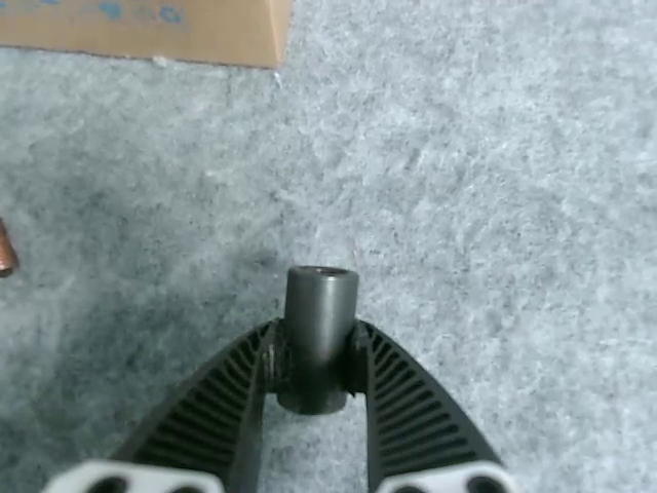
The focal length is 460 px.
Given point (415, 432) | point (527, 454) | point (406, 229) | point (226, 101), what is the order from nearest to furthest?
point (415, 432) → point (527, 454) → point (406, 229) → point (226, 101)

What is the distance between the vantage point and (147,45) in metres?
0.188

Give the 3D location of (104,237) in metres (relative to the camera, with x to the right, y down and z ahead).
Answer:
(-0.087, -0.003, 0.171)

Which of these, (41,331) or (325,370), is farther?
(41,331)

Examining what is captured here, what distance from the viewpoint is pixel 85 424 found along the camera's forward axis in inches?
5.90

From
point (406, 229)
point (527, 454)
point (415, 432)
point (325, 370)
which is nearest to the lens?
point (415, 432)

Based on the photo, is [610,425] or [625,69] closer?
[610,425]

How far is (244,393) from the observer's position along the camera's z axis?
0.095 meters

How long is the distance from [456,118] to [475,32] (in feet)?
0.147

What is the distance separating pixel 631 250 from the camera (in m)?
0.165

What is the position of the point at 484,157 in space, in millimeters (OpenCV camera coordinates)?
(55, -34, 179)

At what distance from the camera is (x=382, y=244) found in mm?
167

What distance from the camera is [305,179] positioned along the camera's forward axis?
0.580ft

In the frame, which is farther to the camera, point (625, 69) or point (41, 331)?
point (625, 69)

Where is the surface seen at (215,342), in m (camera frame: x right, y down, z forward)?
(-0.043, 0.032, 0.158)

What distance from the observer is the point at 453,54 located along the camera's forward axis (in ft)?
0.640

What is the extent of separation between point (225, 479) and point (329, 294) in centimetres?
5.3

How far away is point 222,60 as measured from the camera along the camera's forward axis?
0.192 metres

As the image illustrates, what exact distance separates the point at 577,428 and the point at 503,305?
44 mm

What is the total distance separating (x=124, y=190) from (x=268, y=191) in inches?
2.16

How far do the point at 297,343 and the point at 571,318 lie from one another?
9.7cm

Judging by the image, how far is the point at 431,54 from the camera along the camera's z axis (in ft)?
0.640

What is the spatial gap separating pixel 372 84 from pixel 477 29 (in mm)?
54
